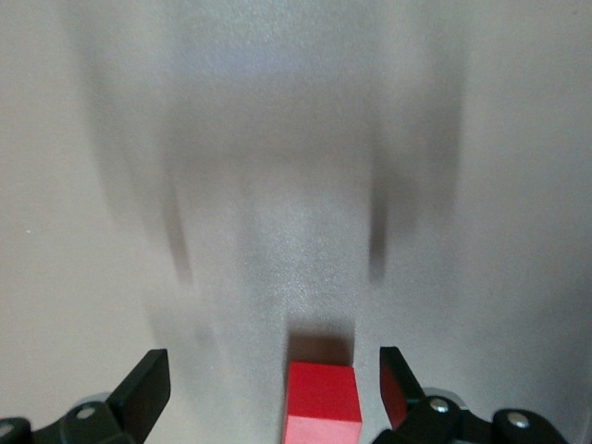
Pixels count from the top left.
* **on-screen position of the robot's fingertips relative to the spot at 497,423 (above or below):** above
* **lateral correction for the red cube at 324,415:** right
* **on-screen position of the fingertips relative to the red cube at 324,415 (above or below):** above
